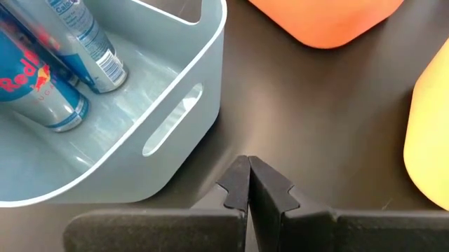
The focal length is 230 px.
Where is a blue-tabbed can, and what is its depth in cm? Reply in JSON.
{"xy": [61, 23], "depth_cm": 20.7}
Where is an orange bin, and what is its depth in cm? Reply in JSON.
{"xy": [325, 23], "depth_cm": 25.4}
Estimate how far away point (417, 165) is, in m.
0.197
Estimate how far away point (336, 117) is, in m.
0.244
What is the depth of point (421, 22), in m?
0.292
